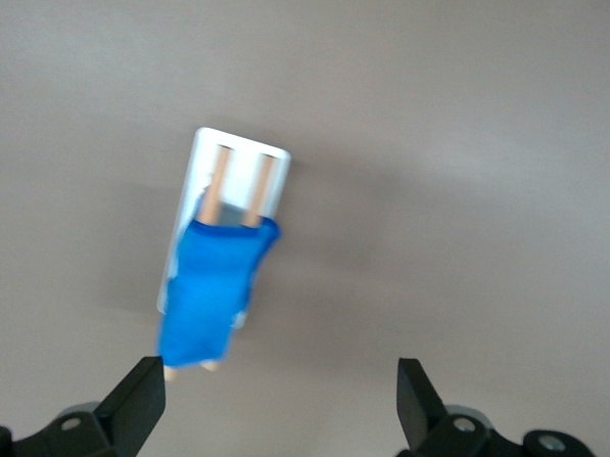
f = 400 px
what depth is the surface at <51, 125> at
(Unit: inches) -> 17.1 inches
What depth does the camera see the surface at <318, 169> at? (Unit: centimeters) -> 49.0 centimeters
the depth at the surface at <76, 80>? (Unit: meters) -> 0.425 meters
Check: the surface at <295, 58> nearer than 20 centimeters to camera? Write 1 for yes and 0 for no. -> 0
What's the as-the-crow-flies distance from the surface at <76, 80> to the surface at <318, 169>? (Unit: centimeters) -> 28.5 centimeters
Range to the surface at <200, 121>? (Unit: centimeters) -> 45.6 centimeters
